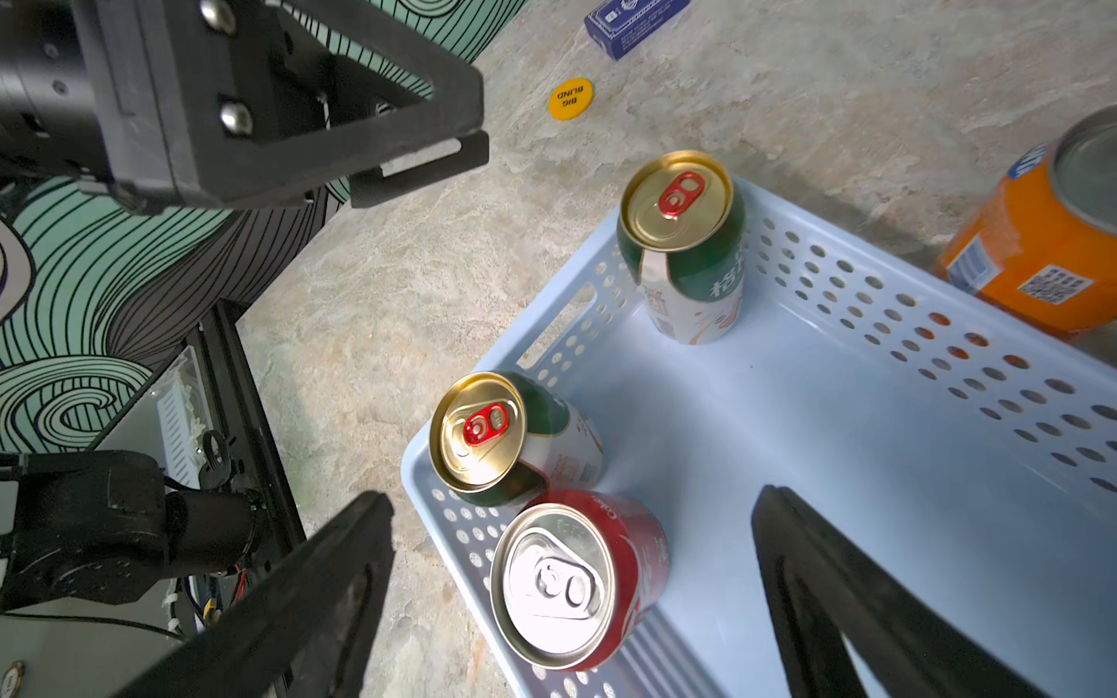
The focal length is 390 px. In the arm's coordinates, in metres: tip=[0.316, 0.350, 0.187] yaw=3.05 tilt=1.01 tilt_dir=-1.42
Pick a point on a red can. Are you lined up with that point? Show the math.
Red can: at (583, 561)
Going straight down, the gripper lands at: (633, 572)
Offset right in the image ≈ -0.017 m
Offset up in the image ≈ 0.003 m
Image right, in the arm's axes = (cos(yaw), sin(yaw)) = (cos(3.05), sin(3.05)) = (-0.996, 0.091)
Image up, in the arm's axes = (-sin(yaw), cos(yaw)) = (-0.091, -0.996)
Move = offset right × image right + offset up × image up = -0.017 × (-0.996, 0.091) + 0.003 × (-0.091, -0.996) = (0.017, -0.005) m
New position = tip + move = (0.316, 0.350) + (0.017, -0.005) = (0.333, 0.345) m
Length of the move = √(0.017² + (-0.005)²) = 0.018 m
Lined up (within 0.02 m)? 0.018 < 0.02, so yes
